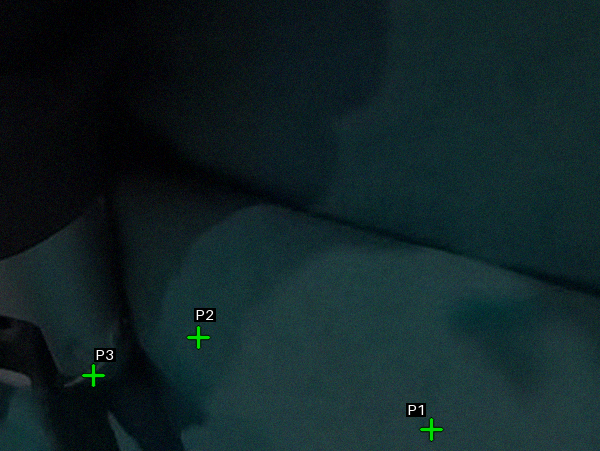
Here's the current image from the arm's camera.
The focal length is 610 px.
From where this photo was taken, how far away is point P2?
approx. 8 cm
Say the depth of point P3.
approx. 9 cm
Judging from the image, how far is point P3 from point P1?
approx. 4 cm
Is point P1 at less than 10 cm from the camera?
yes
